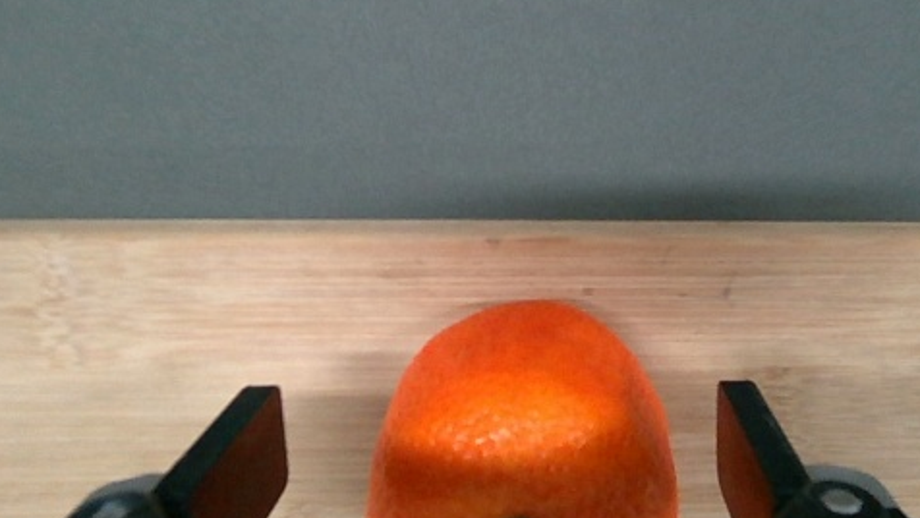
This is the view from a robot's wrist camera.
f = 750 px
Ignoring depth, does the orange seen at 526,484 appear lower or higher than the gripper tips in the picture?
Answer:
Lower
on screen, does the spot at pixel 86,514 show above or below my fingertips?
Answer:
Below
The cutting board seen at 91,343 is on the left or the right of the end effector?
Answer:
left
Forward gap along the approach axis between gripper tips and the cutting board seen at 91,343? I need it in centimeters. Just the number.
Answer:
2.9
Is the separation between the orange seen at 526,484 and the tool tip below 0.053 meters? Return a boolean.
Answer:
True
